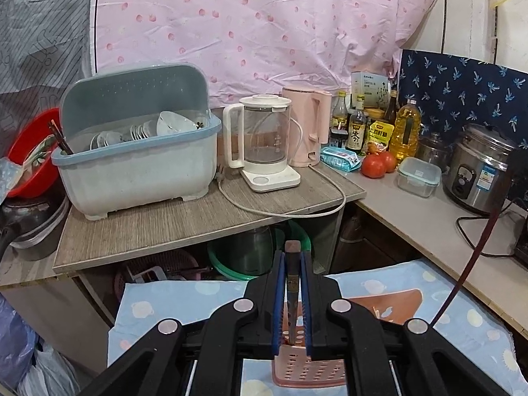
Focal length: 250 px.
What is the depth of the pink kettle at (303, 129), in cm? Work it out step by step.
Actual size ≈ 23.8 cm
Edge pixels: (300, 167), (307, 90)
Size in pixels = √((307 − 300)² + (167 − 90)²) = 77 px
Distance = focal length × actual size ÷ size in pixels = 250 × 23.8 ÷ 77 = 77.3 cm
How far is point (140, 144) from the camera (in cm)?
40.8
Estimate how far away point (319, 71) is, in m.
0.87
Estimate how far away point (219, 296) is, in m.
0.41
